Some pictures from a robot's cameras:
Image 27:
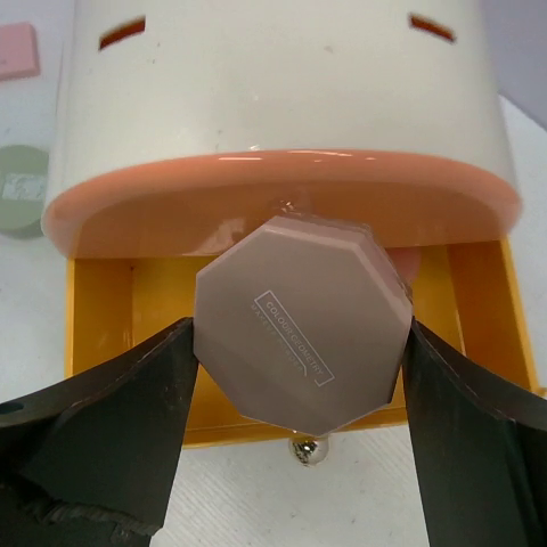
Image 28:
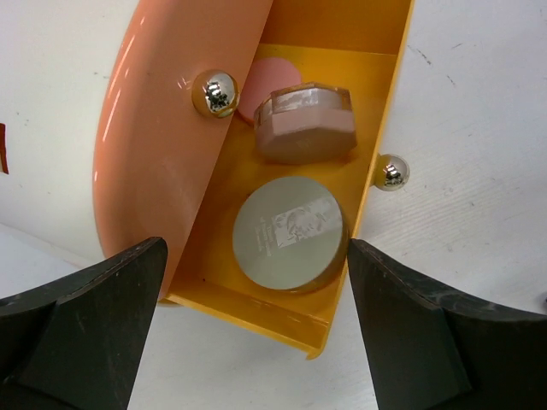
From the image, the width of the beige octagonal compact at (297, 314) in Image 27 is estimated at 6.6 centimetres.
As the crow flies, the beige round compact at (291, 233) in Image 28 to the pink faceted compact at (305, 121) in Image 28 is 6.7 centimetres.
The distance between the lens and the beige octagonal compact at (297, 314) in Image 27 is 13.0 centimetres.
